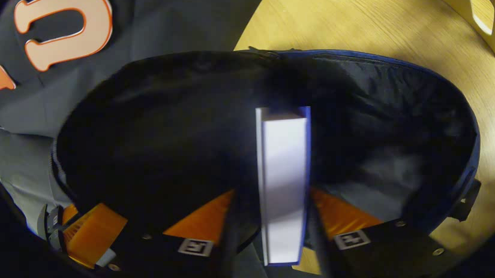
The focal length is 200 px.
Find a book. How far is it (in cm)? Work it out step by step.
Location: (283, 181)
Edge pixels: (258, 186), (309, 185)
Apparent size = √((309 − 258)² + (186 − 185)²) = 51 px
True size ≈ 3.3 cm
Distance from the camera = focal length × true size / apparent size = 200 × 3.3 / 51 = 12.9 cm
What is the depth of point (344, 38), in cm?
26.9
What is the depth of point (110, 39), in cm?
38.9
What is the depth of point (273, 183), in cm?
12.2
